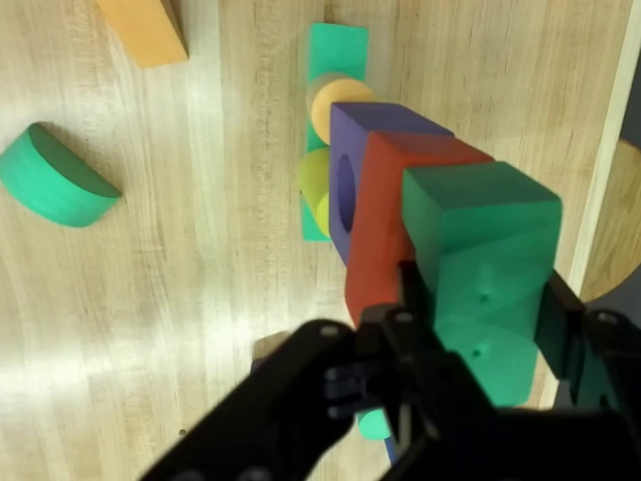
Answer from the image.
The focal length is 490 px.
The green half-round block at [55, 184] never gets reached by a sideways scan starting at the image centre if the scan goes which way, right or left?
right
If the robot visits the green half-round block at [55, 184] first and then the red block at [398, 151], which way does it travel between them, left or right?
right
Sorting objects by depth in ascending order, with depth measured from the camera, which comes last, the green half-round block at [55, 184] or the red block at [398, 151]?
the green half-round block
